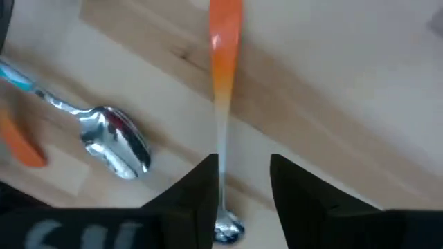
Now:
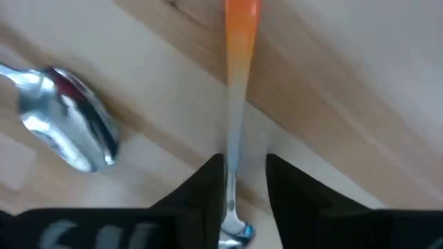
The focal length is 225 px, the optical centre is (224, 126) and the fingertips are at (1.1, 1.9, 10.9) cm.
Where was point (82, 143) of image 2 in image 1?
[126, 159]
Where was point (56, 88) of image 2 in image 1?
[106, 120]
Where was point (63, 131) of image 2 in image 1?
[113, 151]
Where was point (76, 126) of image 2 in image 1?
[122, 147]
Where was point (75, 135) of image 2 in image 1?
[121, 153]
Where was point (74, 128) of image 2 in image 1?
[121, 148]
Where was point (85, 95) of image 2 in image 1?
[126, 124]
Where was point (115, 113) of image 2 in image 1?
[149, 135]
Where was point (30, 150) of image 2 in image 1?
[87, 166]
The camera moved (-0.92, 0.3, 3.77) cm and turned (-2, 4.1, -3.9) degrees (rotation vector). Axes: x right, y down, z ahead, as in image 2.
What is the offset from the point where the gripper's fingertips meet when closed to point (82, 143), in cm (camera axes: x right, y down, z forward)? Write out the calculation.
Same point in image 1: (126, 159)
Lens distortion: small
Corrected for the turn = (126, 159) rotated by (2, -4.1, 3.9) degrees = (105, 145)
Shift in x = 105 - 82 = 23 px
Pixels from centre = 105 - 224 = -119 px
Depth = (focal length · move right - pixels from centre · move ahead) / shift = (225 · (-0.92) - (-119) · 3.77) / 23 = (-207 - (-448.63)) / 23 = 241.63 / 23 = 10.5 cm
Right of the camera = (x - centre x) · depth / focal length = (82 - 224) · 10.5 / 225 = -6.6 cm
Down from the camera = (y - centre y) · depth / focal length = (143 - 126) · 10.5 / 225 = 0.8 cm
Offset = (right, down, depth) - fingertips = (-6.6, 0.8, 10.5) - (1.1, 1.9, 10.9) = (-7.7, -1.1, -0.4) cm
Between the fingers? no
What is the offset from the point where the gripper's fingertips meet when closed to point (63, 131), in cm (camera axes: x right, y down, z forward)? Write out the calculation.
Same point in image 1: (113, 151)
Lens distortion: small
Corrected for the turn = (113, 151) rotated by (2, -4.1, 3.9) degrees = (91, 135)
Shift in x = 91 - 63 = 28 px
Pixels from centre = 91 - 224 = -133 px
Depth = (focal length · move right - pixels from centre · move ahead) / shift = (225 · (-0.92) - (-133) · 3.77) / 28 = (-207 - (-501.41)) / 28 = 294.41 / 28 = 10.5 cm
Right of the camera = (x - centre x) · depth / focal length = (63 - 224) · 10.5 / 225 = -7.5 cm
Down from the camera = (y - centre y) · depth / focal length = (131 - 126) · 10.5 / 225 = 0.2 cm
Offset = (right, down, depth) - fingertips = (-7.5, 0.2, 10.5) - (1.1, 1.9, 10.9) = (-8.6, -1.7, -0.4) cm
Between the fingers? no
